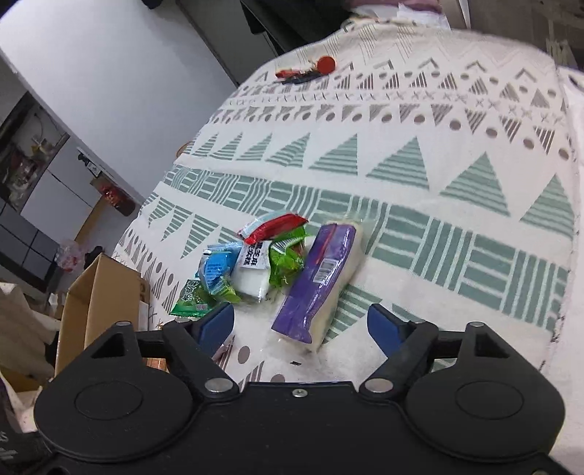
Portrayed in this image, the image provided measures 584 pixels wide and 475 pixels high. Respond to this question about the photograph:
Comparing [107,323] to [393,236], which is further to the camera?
[107,323]

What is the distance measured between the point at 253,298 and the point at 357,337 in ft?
0.347

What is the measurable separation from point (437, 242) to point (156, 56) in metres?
1.623

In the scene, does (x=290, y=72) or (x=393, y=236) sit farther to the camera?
(x=290, y=72)

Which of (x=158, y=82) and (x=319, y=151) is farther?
(x=158, y=82)

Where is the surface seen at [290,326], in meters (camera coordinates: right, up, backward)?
(-0.007, -0.067, -0.206)

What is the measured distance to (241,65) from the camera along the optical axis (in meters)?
1.373

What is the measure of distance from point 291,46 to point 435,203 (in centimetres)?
69.3

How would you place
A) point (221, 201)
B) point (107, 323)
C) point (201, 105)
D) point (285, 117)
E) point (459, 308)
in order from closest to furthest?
point (459, 308)
point (107, 323)
point (221, 201)
point (285, 117)
point (201, 105)

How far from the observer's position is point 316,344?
7.84 inches

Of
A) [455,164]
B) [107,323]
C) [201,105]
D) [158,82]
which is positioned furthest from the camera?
[201,105]

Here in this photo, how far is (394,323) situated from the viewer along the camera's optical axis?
105mm

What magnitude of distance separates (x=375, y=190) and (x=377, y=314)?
6.84 inches

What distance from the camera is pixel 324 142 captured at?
351 mm

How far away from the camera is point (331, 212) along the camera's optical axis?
0.280 m

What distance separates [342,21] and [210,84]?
1099 millimetres

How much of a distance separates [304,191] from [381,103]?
0.591ft

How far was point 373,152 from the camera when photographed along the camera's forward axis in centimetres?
29.7

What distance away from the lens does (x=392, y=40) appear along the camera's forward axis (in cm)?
41.9

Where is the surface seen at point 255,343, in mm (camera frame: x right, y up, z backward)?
(-41, -94, -235)

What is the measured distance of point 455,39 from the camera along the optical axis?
0.338 m

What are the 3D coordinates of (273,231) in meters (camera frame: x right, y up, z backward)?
(-0.026, 0.009, -0.276)

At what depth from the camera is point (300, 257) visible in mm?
237
